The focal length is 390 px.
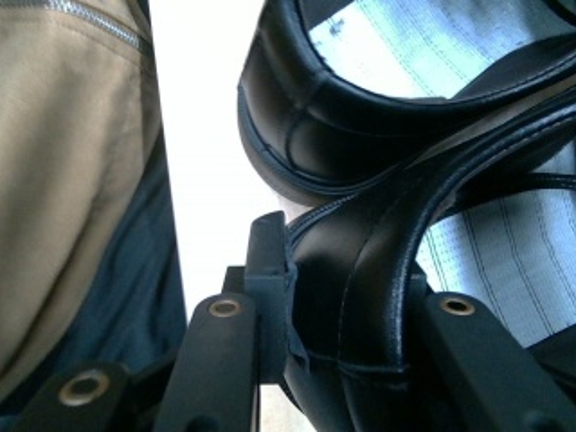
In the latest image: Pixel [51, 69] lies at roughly 206 millimeters from the camera.
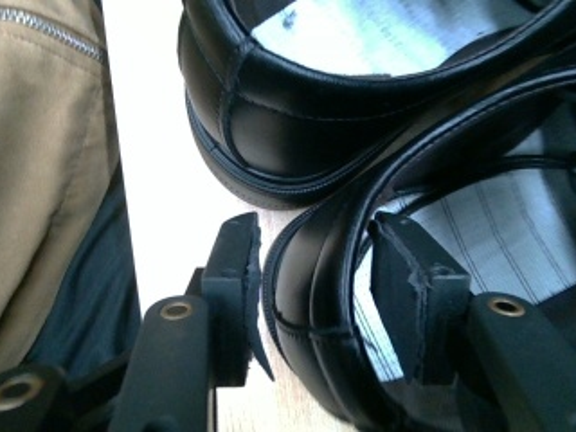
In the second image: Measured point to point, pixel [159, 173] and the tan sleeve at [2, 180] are 89 millimeters apart.
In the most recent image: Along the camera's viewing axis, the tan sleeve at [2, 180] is 199 millimeters out.
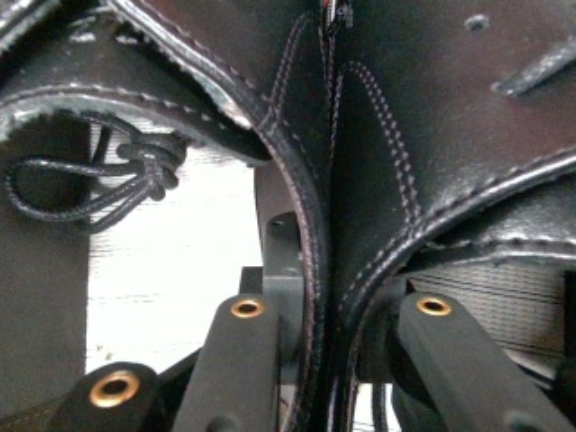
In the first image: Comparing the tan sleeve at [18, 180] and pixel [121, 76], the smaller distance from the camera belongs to the tan sleeve at [18, 180].
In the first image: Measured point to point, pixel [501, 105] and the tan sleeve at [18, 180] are 216 millimeters apart.
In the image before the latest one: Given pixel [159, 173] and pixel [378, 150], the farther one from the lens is pixel [159, 173].
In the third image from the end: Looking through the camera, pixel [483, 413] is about 49 millimeters away.
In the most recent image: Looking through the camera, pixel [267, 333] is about 66 millimeters away.
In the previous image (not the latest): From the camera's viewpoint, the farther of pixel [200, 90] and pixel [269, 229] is pixel [269, 229].
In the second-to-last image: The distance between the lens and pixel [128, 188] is 180 millimeters.
